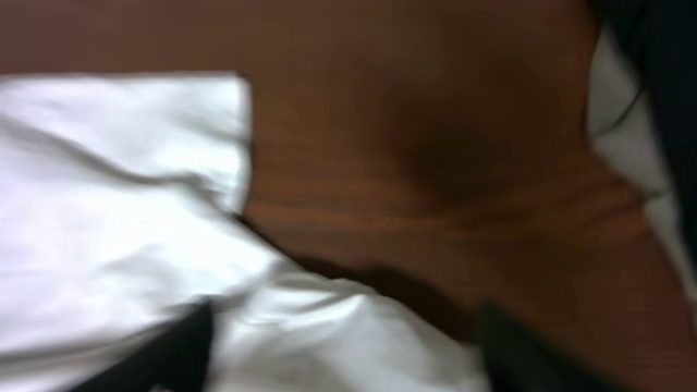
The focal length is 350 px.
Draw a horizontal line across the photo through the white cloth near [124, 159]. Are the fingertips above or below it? In the photo, the fingertips are below the white cloth near [124, 159].
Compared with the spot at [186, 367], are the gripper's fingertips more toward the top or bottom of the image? The gripper's fingertips are closer to the top edge than the spot at [186, 367].
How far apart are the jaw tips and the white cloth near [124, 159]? About 262 mm from the white cloth near [124, 159].
